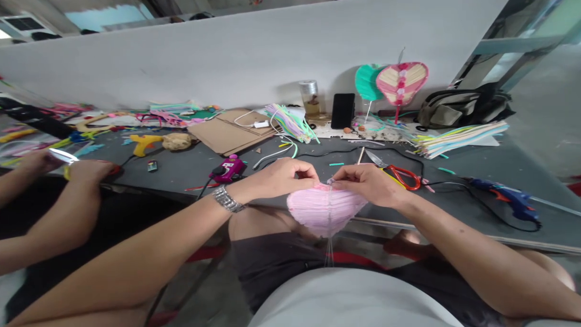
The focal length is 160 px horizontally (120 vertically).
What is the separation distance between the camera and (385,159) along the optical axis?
43.6 cm

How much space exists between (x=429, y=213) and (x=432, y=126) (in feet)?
1.679

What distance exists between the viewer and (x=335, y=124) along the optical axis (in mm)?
583

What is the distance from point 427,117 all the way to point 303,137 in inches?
17.35

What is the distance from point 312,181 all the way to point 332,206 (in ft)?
0.281

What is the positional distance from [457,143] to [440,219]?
409 millimetres

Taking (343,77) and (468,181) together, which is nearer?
(468,181)

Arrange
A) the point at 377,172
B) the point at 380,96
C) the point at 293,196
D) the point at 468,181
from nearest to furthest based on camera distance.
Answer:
the point at 377,172 → the point at 293,196 → the point at 468,181 → the point at 380,96

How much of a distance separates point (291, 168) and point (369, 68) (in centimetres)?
56.2

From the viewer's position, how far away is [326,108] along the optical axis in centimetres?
67.8

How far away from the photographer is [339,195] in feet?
0.893

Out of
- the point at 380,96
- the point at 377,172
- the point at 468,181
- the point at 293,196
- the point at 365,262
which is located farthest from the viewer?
the point at 380,96

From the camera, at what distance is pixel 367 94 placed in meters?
0.522

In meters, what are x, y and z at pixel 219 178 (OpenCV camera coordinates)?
(-0.200, 0.060, 0.489)

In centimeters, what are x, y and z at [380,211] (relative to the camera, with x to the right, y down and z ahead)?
(19.7, 14.2, 31.0)

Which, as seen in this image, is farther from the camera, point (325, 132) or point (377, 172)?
point (325, 132)

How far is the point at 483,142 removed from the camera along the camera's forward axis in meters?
0.399

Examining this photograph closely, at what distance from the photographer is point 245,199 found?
225 mm

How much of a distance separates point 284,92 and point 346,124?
37.3 centimetres

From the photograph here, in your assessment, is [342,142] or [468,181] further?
[342,142]

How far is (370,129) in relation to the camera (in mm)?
548

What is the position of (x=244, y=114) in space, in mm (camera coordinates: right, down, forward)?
(-209, -302, 782)

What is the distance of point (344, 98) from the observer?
549mm
